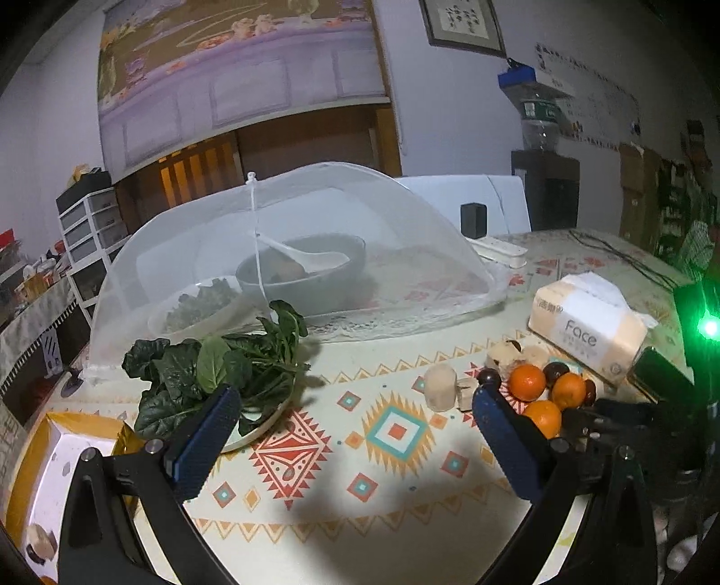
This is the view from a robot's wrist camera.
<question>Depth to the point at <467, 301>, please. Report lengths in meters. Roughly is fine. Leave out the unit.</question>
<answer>0.31</answer>
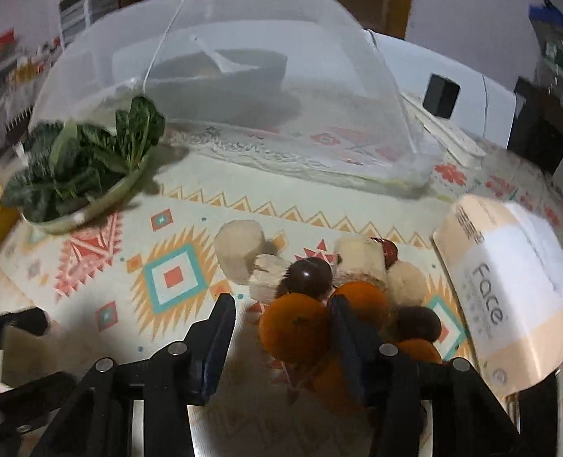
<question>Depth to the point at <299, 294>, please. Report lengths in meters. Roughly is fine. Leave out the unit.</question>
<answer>0.12</answer>
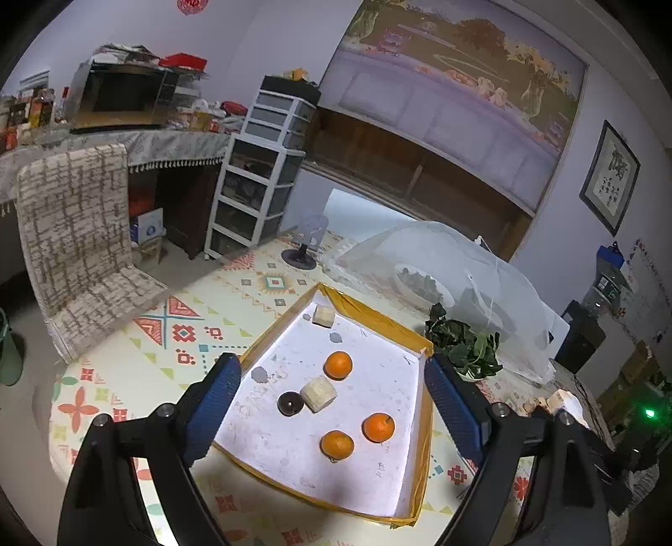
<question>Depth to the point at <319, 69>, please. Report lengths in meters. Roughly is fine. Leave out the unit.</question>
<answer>1.21</answer>
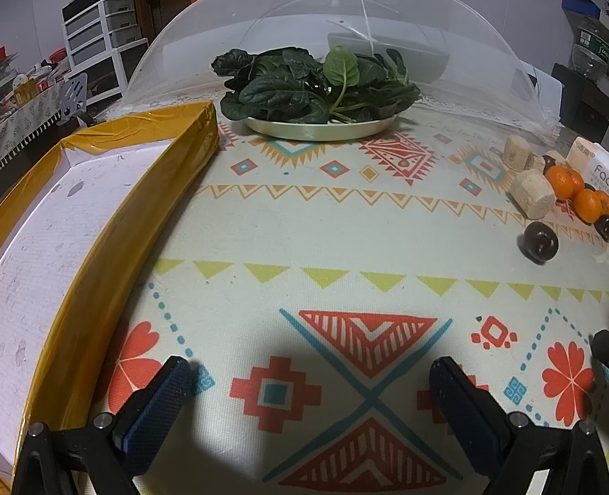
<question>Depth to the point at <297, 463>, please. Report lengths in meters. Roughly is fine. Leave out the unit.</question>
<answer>0.08</answer>
